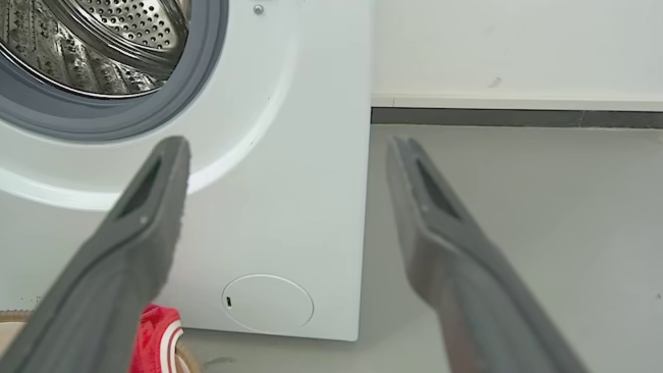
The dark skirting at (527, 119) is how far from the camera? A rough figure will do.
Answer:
Roughly 114 centimetres.
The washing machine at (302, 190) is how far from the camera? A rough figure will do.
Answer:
Roughly 52 centimetres.
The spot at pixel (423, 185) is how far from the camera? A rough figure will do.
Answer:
Roughly 10 centimetres.
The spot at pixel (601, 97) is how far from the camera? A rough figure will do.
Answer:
Roughly 110 centimetres.
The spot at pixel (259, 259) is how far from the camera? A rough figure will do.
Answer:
Roughly 59 centimetres.
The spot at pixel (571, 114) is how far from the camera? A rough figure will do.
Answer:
Roughly 112 centimetres.
